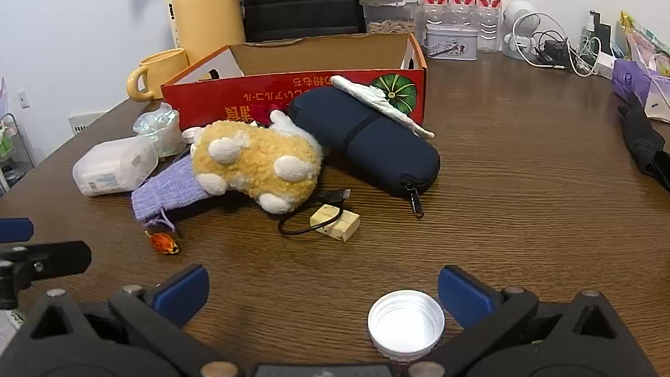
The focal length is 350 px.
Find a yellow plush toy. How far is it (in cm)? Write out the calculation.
Position in the image: (257, 164)
Opposite edges: (195, 178), (323, 154)
Apparent size = √((323 - 195)² + (178 - 154)²) = 130 px
Physical size ≈ 10.1 cm
Depth = focal length × physical size / apparent size = 350 × 10.1 / 130 = 27.2 cm
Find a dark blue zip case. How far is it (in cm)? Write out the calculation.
Position in the image: (366, 141)
Opposite edges: (292, 101), (434, 181)
Apparent size = √((434 - 292)² + (181 - 101)²) = 163 px
Physical size ≈ 14.1 cm
Depth = focal length × physical size / apparent size = 350 × 14.1 / 163 = 30.3 cm
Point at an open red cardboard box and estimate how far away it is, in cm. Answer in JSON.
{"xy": [276, 88], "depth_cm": 38.9}
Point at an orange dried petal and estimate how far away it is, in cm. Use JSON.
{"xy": [163, 242], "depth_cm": 25.2}
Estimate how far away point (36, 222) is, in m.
0.308
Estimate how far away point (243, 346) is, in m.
0.187
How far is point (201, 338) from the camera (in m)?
0.192
